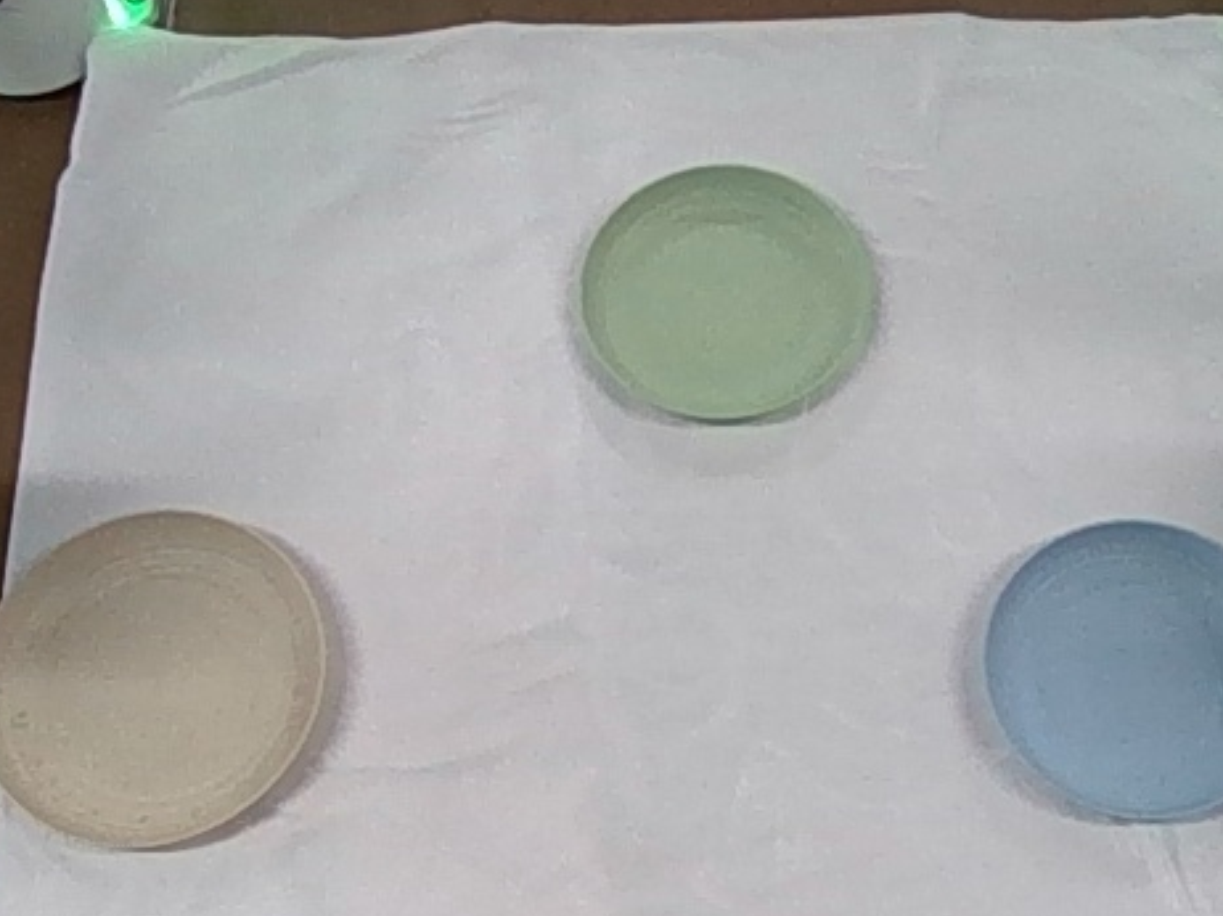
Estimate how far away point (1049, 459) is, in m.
1.173
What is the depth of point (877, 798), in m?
1.087
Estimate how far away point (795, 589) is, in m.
1.144
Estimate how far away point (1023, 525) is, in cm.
115.4
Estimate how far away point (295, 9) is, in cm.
132.0
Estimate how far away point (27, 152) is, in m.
1.285
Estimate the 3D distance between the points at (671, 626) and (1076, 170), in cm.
44.9
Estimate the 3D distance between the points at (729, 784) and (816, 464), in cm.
23.0
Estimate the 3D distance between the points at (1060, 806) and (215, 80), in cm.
80.0
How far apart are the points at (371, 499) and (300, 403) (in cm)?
9.1
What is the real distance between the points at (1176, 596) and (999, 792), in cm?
17.8
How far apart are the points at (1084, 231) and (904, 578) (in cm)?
29.7
